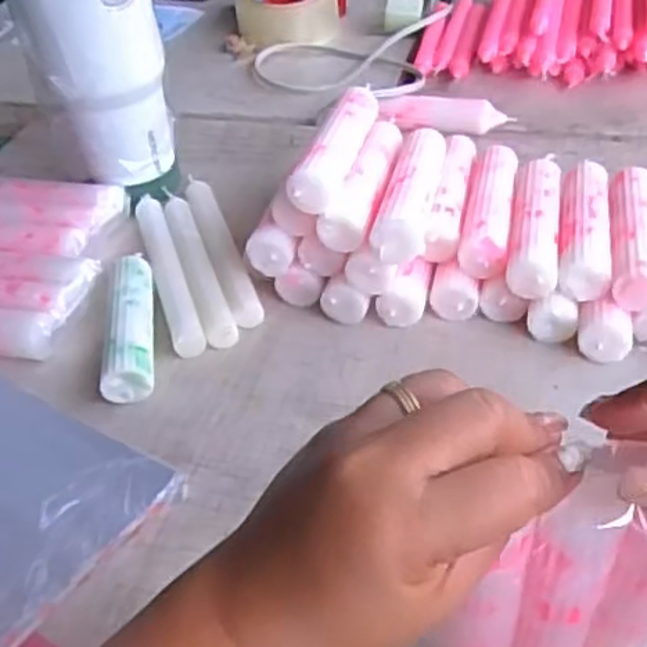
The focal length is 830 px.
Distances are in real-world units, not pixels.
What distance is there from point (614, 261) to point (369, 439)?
1.166 ft

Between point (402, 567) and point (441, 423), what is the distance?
42mm

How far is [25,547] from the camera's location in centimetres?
45.8

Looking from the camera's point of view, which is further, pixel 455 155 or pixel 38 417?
pixel 455 155

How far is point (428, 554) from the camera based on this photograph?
221 mm

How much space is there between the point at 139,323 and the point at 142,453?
4.38 inches

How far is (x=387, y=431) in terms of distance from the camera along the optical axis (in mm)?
236

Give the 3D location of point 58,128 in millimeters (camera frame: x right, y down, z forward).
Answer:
(-223, -164, 719)

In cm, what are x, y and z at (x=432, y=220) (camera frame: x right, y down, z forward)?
(7.6, -7.1, 57.8)

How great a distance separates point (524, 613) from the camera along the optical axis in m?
0.326

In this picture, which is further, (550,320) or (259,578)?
(550,320)

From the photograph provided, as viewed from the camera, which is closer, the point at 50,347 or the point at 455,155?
the point at 50,347

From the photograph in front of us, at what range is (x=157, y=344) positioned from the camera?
587 millimetres

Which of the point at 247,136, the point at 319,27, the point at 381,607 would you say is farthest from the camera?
the point at 319,27

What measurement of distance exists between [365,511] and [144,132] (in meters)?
0.555

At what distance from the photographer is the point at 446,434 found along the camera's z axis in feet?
0.765

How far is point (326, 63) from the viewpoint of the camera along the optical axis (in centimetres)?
95.1

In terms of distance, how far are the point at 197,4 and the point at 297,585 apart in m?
1.003

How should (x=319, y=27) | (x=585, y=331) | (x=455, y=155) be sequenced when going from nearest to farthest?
(x=585, y=331) < (x=455, y=155) < (x=319, y=27)

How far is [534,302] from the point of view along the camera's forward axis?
1.830 ft

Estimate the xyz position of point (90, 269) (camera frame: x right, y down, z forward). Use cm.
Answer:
(-17.6, -4.1, 63.9)

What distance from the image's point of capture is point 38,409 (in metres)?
0.552

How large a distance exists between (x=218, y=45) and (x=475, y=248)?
1.856ft
